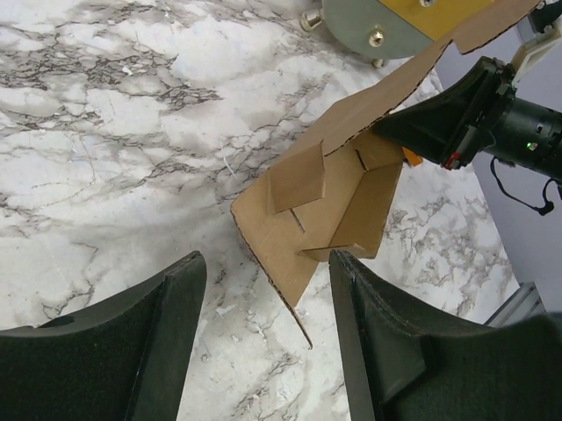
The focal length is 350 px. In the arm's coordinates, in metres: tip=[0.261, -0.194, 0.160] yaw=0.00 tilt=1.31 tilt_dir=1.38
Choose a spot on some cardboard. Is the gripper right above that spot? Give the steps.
Cardboard: at (356, 179)
Spot straight below the gripper: (159, 298)
Gap right in the image ≈ 0.189 m
Gap up in the image ≈ 0.141 m
Image right, in the arm's axes = (cos(yaw), sin(yaw)) = (cos(0.00), sin(0.00)) = (1.000, 0.000)
Image up, in the arm's axes = (-sin(yaw), cos(yaw)) = (0.000, 1.000)
Move = gap right · image right + gap up · image up = 0.189 · (1.000, 0.000) + 0.141 · (0.000, 1.000) = (0.189, 0.141) m
New position = tip + move = (0.261, -0.194) + (0.189, 0.141) = (0.450, -0.053) m
Distance to move = √(0.189² + 0.141²) = 0.236 m
Lined up (within 0.02 m)? 0.236 ≥ 0.02, so no
